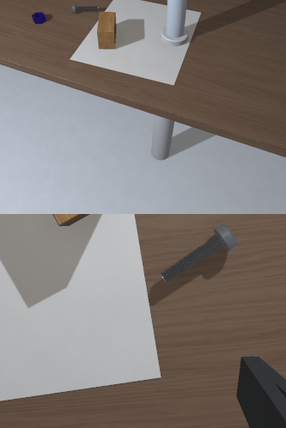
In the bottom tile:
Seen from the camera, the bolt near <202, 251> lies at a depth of 43.6 cm.
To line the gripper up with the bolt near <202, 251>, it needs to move 10.5 cm right.
